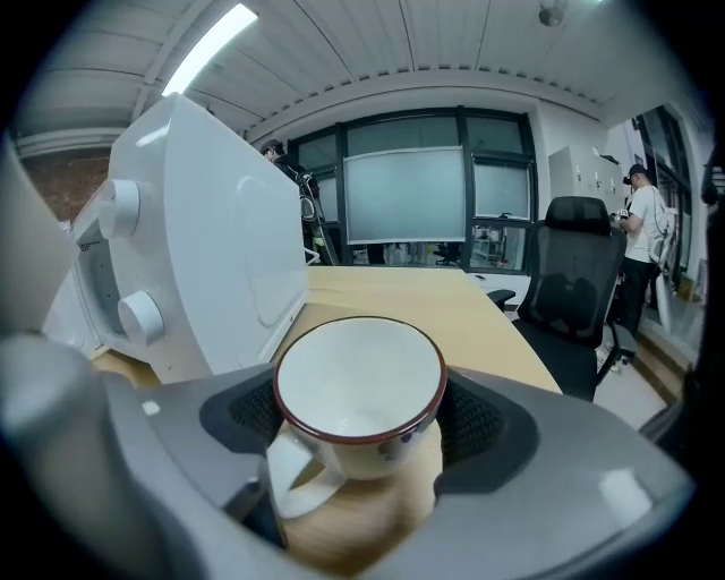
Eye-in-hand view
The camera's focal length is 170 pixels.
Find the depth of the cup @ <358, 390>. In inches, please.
2.7 in.
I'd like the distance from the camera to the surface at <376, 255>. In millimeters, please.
2422 mm.
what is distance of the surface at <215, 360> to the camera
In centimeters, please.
9.6 cm.
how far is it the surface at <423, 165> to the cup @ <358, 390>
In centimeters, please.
248.8 cm.
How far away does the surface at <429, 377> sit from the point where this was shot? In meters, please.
0.065 m.
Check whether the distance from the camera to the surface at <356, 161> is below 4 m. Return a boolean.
True
